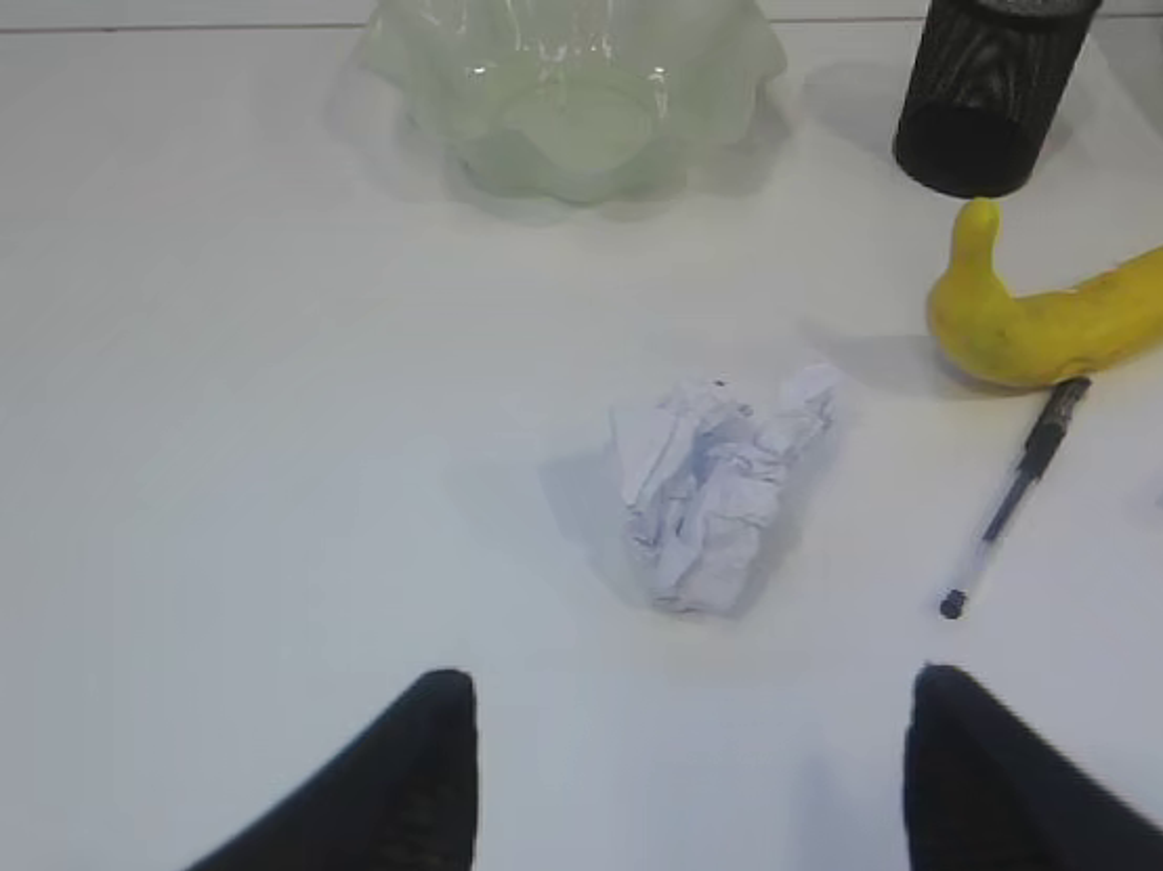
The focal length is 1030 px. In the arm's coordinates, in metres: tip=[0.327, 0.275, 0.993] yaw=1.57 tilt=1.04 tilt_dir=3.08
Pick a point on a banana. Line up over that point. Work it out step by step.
Banana: pixel (1082, 315)
Spot straight below the gripper: below the picture
Offset right in the picture ≈ 0.200 m
Offset up in the picture ≈ 0.293 m
Picture right, in the arm's axes = (cos(yaw), sin(yaw)) = (cos(1.57), sin(1.57)) = (0.001, 1.000)
Picture up, in the arm's axes = (-sin(yaw), cos(yaw)) = (-1.000, 0.001)
Move = offset right × picture right + offset up × picture up = 0.200 × (0.001, 1.000) + 0.293 × (-1.000, 0.001) = (-0.293, 0.200) m
Goal = tip + move = (0.327, 0.275) + (-0.293, 0.200) = (0.034, 0.475) m
Distance to move = √((-0.293)² + 0.200²) = 0.355 m
Already lined up (within 0.02 m)? 0.355 ≥ 0.02, so no
